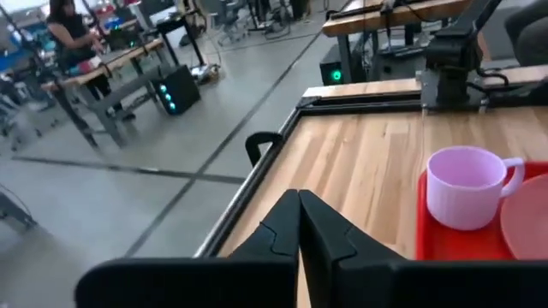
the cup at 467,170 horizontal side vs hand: Right.
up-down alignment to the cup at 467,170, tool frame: 9 cm down.
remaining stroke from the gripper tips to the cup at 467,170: 26 cm.
